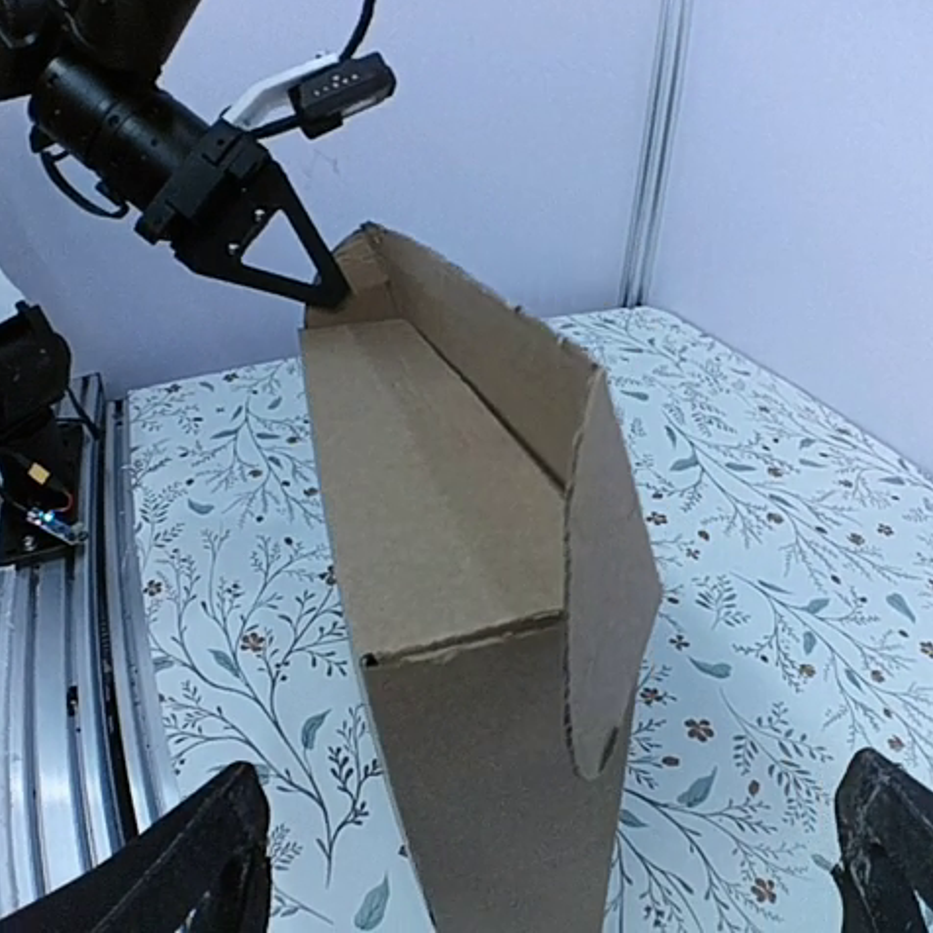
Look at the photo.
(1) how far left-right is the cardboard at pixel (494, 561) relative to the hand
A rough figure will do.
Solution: 1 centimetre to the left
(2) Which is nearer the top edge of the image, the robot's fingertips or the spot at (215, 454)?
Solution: The spot at (215, 454)
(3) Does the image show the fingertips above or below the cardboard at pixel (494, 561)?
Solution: Below
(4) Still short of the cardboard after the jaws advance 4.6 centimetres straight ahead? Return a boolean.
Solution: True
